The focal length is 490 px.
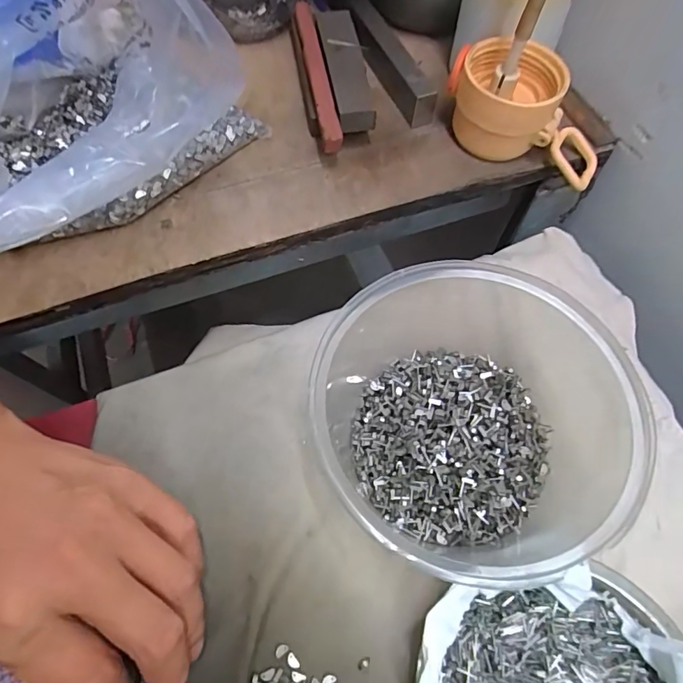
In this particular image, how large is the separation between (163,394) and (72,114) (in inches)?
7.75

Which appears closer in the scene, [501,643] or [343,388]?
[501,643]

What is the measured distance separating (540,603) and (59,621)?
19.6 centimetres

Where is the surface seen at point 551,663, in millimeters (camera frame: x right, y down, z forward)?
(92, 142, 217)

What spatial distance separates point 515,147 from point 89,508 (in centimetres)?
31.3

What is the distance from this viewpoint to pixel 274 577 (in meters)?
0.235

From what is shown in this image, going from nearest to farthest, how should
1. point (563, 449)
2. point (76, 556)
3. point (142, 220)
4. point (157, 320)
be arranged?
point (76, 556), point (563, 449), point (142, 220), point (157, 320)

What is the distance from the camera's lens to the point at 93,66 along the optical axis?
330mm

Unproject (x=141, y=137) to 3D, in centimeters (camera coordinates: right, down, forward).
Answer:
(-11.2, -11.4, 27.6)

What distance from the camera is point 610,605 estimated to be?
0.227 meters

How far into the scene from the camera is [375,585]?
0.784 feet

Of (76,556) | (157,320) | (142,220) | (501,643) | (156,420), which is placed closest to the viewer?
(76,556)

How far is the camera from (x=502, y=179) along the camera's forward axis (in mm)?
329

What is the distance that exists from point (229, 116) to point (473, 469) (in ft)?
0.861

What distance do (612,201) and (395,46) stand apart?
200 mm

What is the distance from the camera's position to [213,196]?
1.035 feet

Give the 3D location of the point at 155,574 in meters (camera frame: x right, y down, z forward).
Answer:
(-0.069, 0.087, 0.183)

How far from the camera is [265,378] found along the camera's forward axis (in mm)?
287

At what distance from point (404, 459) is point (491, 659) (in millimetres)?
93

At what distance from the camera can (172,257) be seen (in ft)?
0.955

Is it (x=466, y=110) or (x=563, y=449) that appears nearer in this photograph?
(x=563, y=449)

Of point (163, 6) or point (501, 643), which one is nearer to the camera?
point (501, 643)

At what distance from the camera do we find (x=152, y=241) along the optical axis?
0.298m
